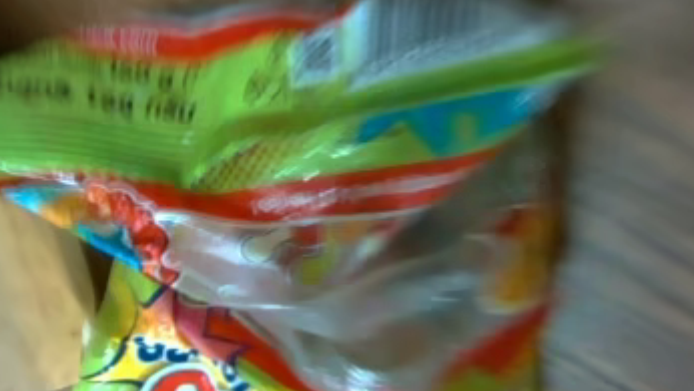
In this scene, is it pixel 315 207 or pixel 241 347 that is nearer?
pixel 315 207

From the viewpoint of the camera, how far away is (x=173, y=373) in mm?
168

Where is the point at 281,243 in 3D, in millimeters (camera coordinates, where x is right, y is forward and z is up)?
(-13, 134, -10)

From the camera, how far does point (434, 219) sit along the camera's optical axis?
0.437 ft

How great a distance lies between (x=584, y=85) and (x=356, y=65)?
1.93 inches

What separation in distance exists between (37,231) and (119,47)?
0.218ft

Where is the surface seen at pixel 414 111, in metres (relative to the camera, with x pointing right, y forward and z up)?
(0.013, 0.122, 0.016)

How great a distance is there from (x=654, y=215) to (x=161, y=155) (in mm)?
108

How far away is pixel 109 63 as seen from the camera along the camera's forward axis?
0.145m

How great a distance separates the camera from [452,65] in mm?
119

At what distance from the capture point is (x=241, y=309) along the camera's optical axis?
14.4 cm

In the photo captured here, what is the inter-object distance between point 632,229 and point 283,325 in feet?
0.265

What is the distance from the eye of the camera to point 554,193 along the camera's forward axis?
148 mm

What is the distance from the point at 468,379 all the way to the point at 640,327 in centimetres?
4.4

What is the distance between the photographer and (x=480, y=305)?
0.463ft

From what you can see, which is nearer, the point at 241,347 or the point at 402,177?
the point at 402,177

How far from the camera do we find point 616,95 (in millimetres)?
134

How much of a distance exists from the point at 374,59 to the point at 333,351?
0.063 metres

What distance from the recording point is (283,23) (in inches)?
5.54

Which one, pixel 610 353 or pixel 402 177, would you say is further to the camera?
pixel 610 353

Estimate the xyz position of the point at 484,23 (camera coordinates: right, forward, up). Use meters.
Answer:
(0.025, 0.120, 0.032)
